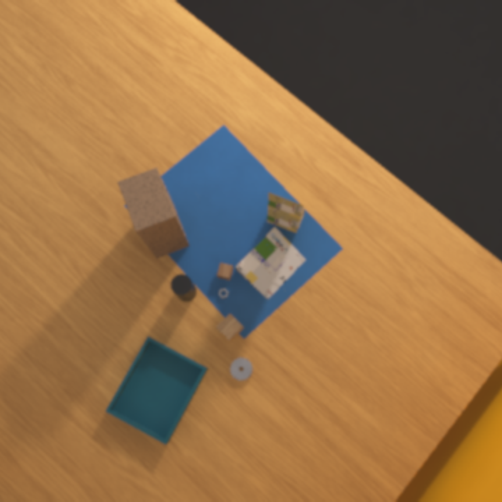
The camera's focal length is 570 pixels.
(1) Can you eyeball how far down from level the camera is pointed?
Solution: 77 deg
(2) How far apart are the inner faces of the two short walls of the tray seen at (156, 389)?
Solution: 133 millimetres
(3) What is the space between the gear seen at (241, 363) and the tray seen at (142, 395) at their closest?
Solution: 39 millimetres
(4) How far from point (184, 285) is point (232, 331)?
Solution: 119 millimetres
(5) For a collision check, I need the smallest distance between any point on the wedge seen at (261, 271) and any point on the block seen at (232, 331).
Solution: 69 millimetres
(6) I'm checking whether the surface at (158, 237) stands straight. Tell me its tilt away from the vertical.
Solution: 0 deg
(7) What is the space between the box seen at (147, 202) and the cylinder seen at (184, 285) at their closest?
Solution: 63 millimetres
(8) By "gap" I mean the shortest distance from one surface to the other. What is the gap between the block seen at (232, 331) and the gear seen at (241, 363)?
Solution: 32 millimetres
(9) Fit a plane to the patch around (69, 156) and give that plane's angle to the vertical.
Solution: 90 deg
